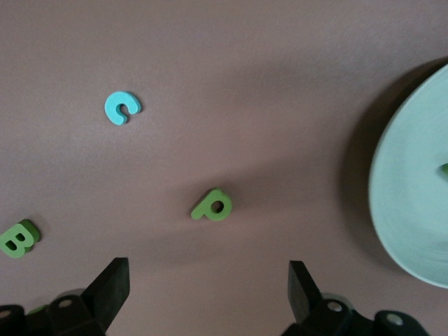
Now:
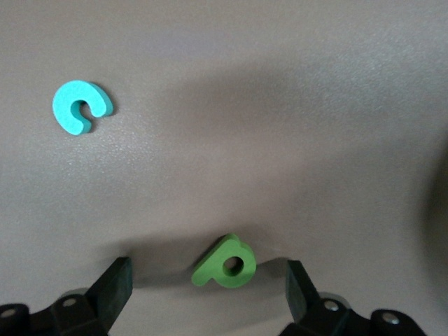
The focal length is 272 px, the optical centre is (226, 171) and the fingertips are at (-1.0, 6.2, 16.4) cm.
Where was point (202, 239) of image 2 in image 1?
[198, 191]
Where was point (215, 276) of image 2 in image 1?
[206, 213]
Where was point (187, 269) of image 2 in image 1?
[188, 209]
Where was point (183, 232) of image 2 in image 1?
[185, 186]
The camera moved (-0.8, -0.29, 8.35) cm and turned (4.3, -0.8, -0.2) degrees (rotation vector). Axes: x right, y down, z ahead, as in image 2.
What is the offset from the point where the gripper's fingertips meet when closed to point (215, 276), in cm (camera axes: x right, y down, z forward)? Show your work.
In image 1: (206, 213)
Lens distortion: small
With the camera's turn undone = (206, 213) rotated by (-4.3, 0.8, 0.2) degrees = (209, 234)
Disparity in y = 234 − 276 = -42 px
Pixels from centre = 234 − 171 = 63 px
Depth = (focal length × move down − pixels from centre × move ahead) / disparity = (272 × (-0.29) − 63 × 8.35) / (-42) = (-78.88 − 526.05) / (-42) = -604.93 / (-42) = 14.4 cm
Right of the camera = (x − centre x) × depth / focal length = (215 − 226) × 14.4 / 272 = -0.6 cm
Down from the camera = (y − centre y) × depth / focal length = (276 − 171) × 14.4 / 272 = 5.6 cm
Offset = (right, down, depth) − fingertips = (-0.6, 5.6, 14.4) − (-1.0, 6.2, 16.4) = (0.4, -0.6, -2.0) cm
Between the fingers? yes
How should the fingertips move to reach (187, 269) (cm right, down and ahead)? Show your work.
In image 1: (188, 209)
Lens distortion: small
With the camera's turn undone = (188, 209) rotated by (-4.3, 0.8, 0.2) degrees = (191, 230)
Disparity in y = 230 − 269 = -39 px
Pixels from centre = 230 − 171 = 59 px
Depth = (focal length × move down − pixels from centre × move ahead) / disparity = (272 × (-0.29) − 59 × 8.35) / (-39) = (-78.88 − 492.65) / (-39) = -571.53 / (-39) = 14.7 cm
Right of the camera = (x − centre x) × depth / focal length = (187 − 226) × 14.7 / 272 = -2.1 cm
Down from the camera = (y − centre y) × depth / focal length = (269 − 171) × 14.7 / 272 = 5.3 cm
Offset = (right, down, depth) − fingertips = (-2.1, 5.3, 14.7) − (-1.0, 6.2, 16.4) = (-1.1, -0.9, -1.7) cm
Between the fingers? maybe
